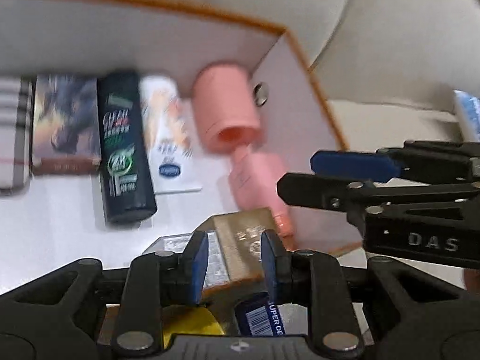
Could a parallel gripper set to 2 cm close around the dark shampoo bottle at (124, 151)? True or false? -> False.
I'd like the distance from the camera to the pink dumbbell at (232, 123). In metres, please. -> Close to 0.311 m.
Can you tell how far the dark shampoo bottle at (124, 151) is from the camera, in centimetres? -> It's 25.9 cm away.
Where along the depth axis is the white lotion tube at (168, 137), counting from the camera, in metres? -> The depth is 0.303 m.
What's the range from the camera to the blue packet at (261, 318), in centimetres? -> 26.7 cm, roughly.
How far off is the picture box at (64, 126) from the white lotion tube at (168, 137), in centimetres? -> Around 9.1 cm, point to point.
